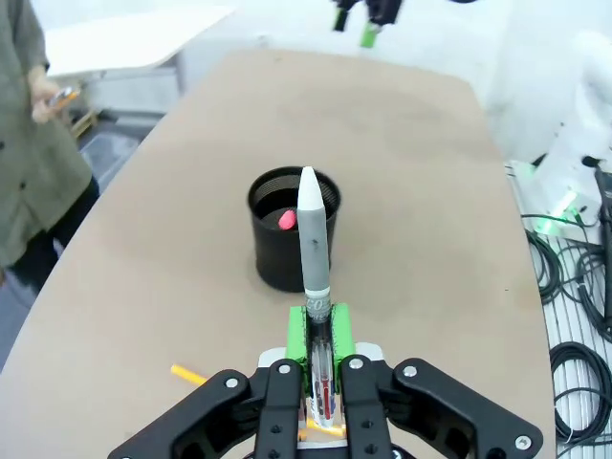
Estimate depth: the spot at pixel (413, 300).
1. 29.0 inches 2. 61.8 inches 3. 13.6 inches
3.
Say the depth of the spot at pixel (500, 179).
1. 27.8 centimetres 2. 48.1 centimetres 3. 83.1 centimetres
2.
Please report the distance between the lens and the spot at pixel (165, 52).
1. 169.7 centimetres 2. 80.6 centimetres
2.
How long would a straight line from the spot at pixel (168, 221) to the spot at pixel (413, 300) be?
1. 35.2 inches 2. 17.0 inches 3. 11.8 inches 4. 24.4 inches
3.
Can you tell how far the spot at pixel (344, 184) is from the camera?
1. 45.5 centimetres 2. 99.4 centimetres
1.
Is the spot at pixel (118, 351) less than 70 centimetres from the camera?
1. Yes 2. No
1.
